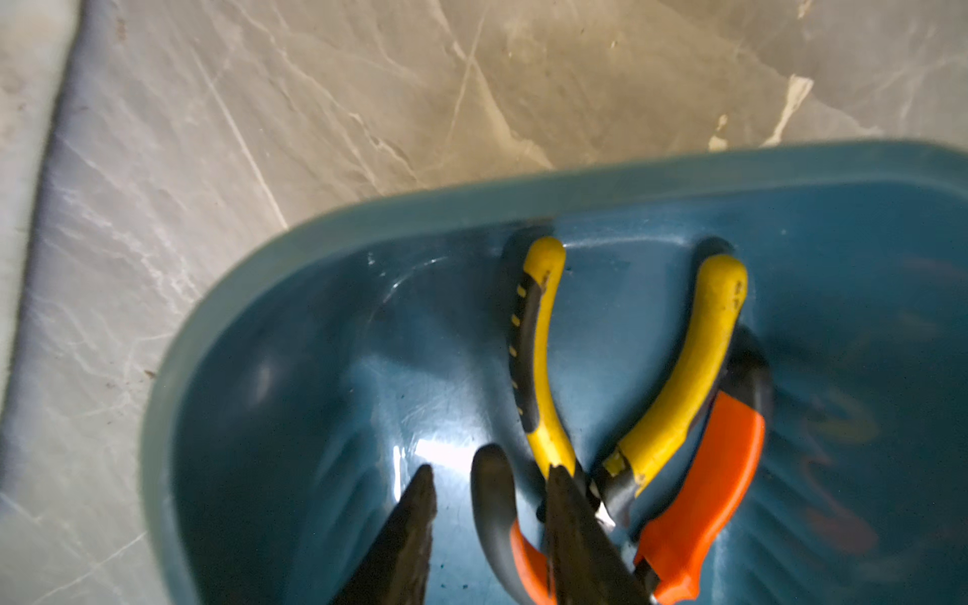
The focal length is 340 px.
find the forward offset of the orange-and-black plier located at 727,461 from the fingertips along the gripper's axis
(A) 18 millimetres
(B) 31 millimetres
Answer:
A
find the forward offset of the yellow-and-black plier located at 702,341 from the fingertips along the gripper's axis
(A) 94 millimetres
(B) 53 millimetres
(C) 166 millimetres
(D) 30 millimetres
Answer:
D
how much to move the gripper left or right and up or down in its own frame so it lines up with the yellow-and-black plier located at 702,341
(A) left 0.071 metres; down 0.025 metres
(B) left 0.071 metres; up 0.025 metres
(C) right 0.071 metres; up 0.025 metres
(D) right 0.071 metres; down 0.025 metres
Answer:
C
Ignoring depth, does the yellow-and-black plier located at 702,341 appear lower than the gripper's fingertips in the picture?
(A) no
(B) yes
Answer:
A
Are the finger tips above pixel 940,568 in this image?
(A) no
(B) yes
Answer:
B
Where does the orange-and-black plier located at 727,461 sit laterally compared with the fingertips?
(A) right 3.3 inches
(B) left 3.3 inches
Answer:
A
